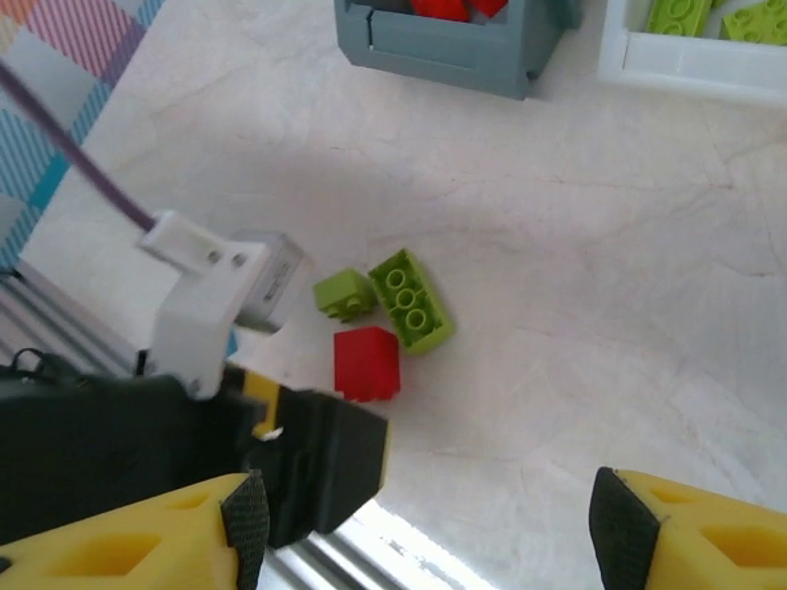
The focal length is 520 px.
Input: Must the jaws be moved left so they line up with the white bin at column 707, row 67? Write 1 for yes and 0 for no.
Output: 0
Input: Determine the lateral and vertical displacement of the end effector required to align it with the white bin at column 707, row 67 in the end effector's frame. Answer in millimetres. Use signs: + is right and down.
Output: (153, -63)
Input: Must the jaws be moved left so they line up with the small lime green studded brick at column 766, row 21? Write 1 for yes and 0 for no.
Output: 0
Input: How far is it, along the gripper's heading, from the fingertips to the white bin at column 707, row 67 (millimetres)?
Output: 240
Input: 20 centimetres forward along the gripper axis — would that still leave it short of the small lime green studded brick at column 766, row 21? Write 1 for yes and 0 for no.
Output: 1
